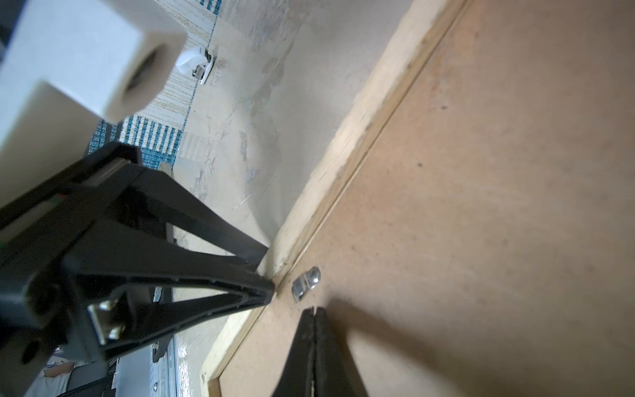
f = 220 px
Left of the end effector or right of it, where's the wood strip near (428, 18)?

Relative to the gripper, the wood strip near (428, 18) is on the right.

How far forward must the end effector still travel before its fingertips come level with the wood strip near (428, 18) in millimetres? Roughly is fine.

Moving straight along its axis, the tool tip reaches the level of the wood strip near (428, 18) after 29 mm.

